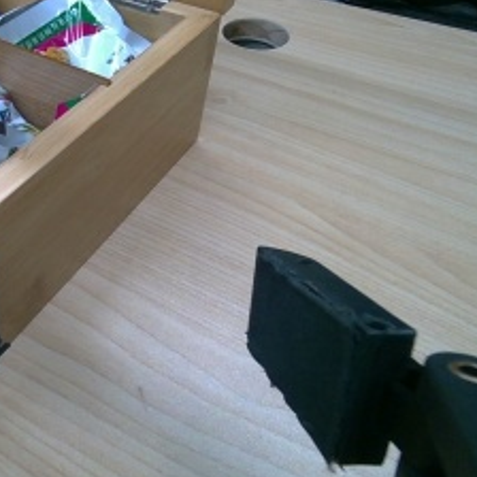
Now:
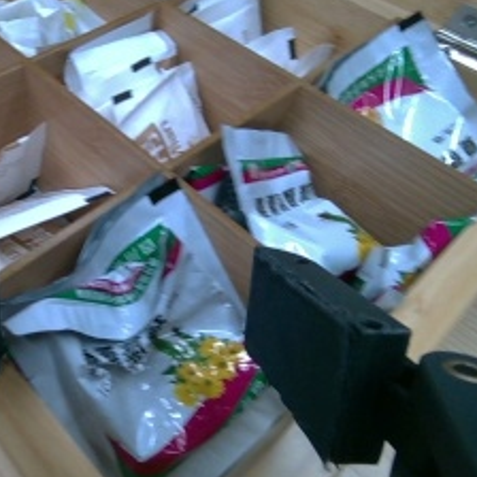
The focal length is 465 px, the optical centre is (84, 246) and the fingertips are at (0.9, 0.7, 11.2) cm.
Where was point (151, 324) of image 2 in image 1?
out of view
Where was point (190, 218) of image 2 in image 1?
out of view
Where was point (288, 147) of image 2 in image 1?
out of view
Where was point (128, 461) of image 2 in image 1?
out of view
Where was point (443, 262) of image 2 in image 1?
[52, 126]
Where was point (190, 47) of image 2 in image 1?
out of view
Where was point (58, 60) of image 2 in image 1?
out of view
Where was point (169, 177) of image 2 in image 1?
out of view
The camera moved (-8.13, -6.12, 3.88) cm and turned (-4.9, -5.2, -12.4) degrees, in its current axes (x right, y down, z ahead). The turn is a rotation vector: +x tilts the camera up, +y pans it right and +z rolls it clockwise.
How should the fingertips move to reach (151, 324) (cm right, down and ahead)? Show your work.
Match in image 1: out of view, so can't triangulate
Depth by eye ~ 12.3 cm
Right of the camera = (x - centre x) * depth / focal length = (151 - 84) * 12.3 / 465 = 1.8 cm
Down from the camera = (y - centre y) * depth / focal length = (324 - 246) * 12.3 / 465 = 2.1 cm
From the fingertips = (right, down, depth) - fingertips = (1.8, 2.1, 12.3) - (0.9, 0.7, 11.2) = (0.9, 1.4, 1.1) cm
Between the fingers? maybe
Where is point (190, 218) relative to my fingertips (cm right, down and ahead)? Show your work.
Match in image 1: out of view, so can't triangulate
Depth by eye ~ 13.3 cm
Right of the camera = (x - centre x) * depth / focal length = (190 - 84) * 13.3 / 465 = 3.0 cm
Down from the camera = (y - centre y) * depth / focal length = (218 - 246) * 13.3 / 465 = -0.8 cm
From the fingertips = (right, down, depth) - fingertips = (3.0, -0.8, 13.3) - (0.9, 0.7, 11.2) = (2.1, -1.5, 2.1) cm
Between the fingers? no
